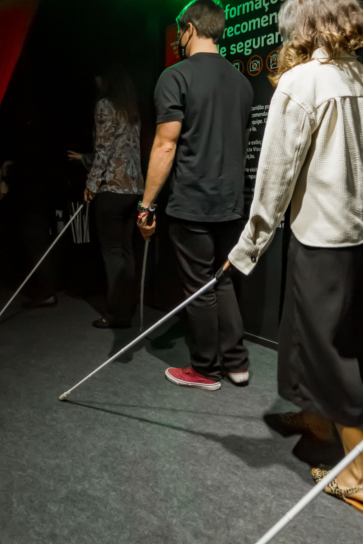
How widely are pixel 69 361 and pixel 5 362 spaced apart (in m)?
0.36

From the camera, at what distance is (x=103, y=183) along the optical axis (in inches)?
116

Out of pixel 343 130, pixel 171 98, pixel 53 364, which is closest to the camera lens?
pixel 343 130

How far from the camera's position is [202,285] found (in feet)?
7.74

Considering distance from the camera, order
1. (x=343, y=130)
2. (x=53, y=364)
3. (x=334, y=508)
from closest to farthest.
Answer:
(x=343, y=130) < (x=334, y=508) < (x=53, y=364)

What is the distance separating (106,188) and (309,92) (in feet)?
5.76

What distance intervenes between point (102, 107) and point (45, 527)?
86.8 inches

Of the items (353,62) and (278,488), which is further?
(278,488)

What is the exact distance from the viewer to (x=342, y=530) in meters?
1.61

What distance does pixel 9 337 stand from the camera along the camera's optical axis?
3.11 metres

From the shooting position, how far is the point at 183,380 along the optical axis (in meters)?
2.51

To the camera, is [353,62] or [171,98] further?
[171,98]

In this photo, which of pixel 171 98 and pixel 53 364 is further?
pixel 53 364

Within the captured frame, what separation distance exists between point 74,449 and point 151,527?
0.50 m

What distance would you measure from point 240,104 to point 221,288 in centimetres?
90

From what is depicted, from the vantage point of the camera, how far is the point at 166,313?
3640 mm

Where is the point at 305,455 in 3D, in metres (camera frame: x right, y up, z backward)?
(0.45, -0.66, -1.97)

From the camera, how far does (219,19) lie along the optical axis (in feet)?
7.22

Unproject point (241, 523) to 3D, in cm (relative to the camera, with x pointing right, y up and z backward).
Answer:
(18, -74, -162)

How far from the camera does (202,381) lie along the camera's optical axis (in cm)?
249

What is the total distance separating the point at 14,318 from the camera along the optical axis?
136 inches

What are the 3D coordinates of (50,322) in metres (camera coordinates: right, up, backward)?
(-0.91, -0.33, -3.42)

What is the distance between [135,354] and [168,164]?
117cm
